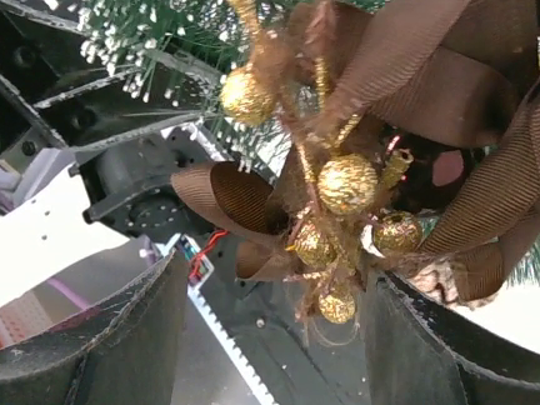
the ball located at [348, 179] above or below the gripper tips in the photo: Above.
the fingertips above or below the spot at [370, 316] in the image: Above.
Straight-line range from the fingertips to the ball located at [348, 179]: 45 mm.
